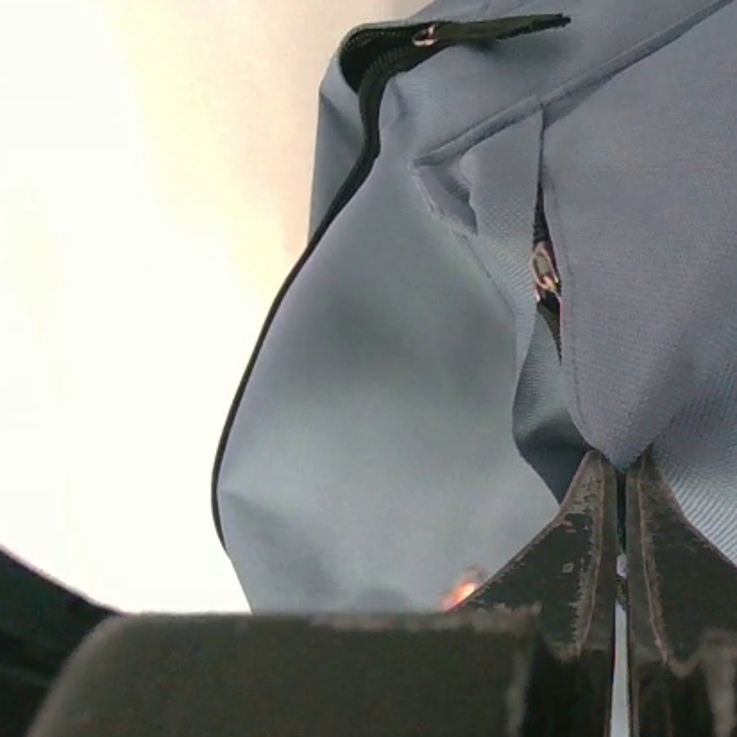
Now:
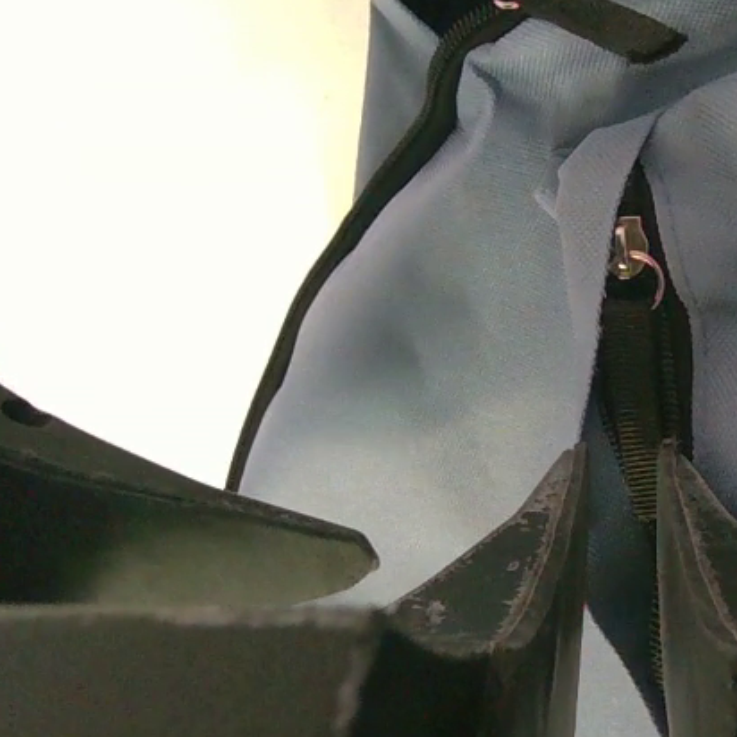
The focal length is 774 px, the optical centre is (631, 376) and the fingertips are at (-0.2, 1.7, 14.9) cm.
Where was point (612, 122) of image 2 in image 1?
[510, 124]
